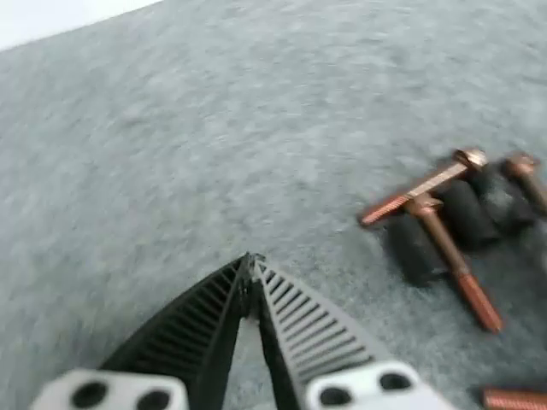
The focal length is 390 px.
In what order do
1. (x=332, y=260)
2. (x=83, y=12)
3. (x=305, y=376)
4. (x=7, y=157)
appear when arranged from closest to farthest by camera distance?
(x=305, y=376)
(x=332, y=260)
(x=7, y=157)
(x=83, y=12)

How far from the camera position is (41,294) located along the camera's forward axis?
242 millimetres

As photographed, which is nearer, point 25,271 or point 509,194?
point 509,194

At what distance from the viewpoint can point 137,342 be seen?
8.8 cm

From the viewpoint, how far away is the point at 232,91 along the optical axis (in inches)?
12.07

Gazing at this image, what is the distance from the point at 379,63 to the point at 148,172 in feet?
0.617

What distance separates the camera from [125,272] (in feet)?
0.775

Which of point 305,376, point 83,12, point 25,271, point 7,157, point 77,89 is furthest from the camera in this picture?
point 83,12

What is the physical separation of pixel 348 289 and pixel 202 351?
127mm

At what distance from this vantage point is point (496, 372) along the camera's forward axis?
167 millimetres

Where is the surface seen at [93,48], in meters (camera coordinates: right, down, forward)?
(-0.180, -0.158, 0.390)

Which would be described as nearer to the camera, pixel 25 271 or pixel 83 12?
pixel 25 271

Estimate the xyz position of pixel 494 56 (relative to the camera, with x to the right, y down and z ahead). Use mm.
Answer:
(154, -103, 267)

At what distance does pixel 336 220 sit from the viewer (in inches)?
8.78

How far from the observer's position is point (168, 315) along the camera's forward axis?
9.9 cm

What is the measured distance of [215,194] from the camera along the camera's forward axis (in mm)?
253

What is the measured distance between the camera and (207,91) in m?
0.314

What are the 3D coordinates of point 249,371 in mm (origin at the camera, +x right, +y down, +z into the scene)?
(-11, 81, 189)

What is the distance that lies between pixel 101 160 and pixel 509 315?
0.928 ft

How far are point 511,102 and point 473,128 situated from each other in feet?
0.106

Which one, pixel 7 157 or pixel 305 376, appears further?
pixel 7 157

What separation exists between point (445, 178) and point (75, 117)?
0.300 meters

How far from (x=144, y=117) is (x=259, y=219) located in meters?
0.148
